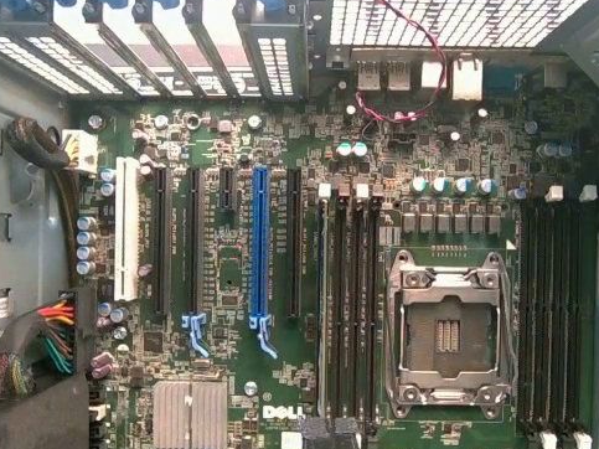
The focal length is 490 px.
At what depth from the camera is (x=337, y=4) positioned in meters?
0.223

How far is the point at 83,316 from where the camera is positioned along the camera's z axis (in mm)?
288

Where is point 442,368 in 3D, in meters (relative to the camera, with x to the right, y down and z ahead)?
(0.088, 0.089, 0.295)

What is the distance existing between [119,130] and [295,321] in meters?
0.163

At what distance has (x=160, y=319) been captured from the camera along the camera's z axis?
30.5cm

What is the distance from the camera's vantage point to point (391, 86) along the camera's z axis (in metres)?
0.291

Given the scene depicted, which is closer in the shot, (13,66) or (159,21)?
(159,21)

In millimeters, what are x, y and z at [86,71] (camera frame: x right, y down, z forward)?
(-113, -81, 262)

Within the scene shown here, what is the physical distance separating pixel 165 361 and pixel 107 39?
188 mm

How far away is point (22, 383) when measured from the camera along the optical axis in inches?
9.31

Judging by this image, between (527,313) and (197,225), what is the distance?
20.9 cm

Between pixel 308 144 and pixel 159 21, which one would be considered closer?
pixel 159 21

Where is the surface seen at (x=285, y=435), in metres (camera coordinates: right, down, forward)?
(-0.008, 0.132, 0.300)

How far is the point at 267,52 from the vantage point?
0.227 metres

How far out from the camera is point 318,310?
302 mm

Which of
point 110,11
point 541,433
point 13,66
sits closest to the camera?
point 110,11

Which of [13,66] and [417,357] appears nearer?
[13,66]

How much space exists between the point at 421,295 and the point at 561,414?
4.52 inches

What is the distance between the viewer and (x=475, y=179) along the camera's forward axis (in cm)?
30.2

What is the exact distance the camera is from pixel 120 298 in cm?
29.1

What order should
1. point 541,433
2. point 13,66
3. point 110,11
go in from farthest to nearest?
point 541,433 > point 13,66 > point 110,11

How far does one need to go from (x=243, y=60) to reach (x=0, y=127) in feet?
0.415

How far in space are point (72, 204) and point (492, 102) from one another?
0.268m
